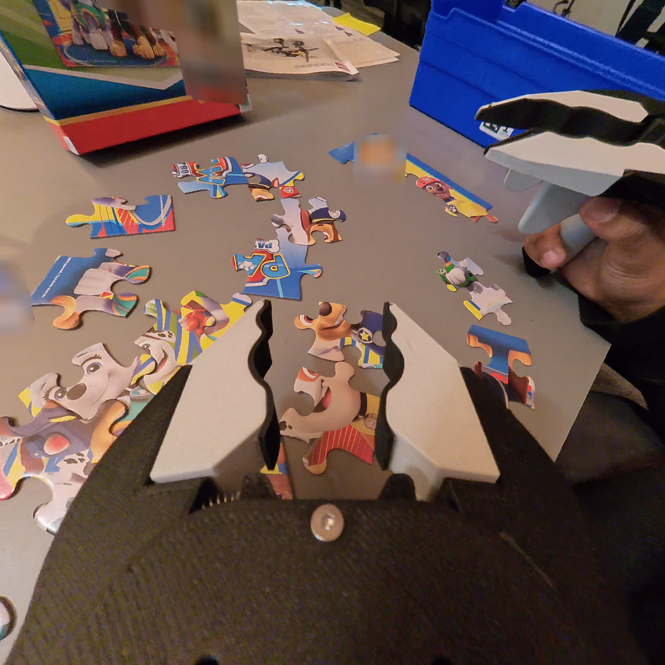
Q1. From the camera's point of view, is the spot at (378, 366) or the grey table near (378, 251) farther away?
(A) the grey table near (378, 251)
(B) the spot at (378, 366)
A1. A

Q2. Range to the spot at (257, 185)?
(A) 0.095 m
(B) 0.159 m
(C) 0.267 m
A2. C

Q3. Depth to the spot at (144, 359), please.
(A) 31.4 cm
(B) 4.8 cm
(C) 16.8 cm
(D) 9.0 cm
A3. C

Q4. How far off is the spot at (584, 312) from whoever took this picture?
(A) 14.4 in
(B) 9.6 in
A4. B

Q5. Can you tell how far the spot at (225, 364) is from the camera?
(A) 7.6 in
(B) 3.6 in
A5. B

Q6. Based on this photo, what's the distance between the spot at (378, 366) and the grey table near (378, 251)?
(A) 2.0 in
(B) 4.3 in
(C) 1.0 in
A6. B

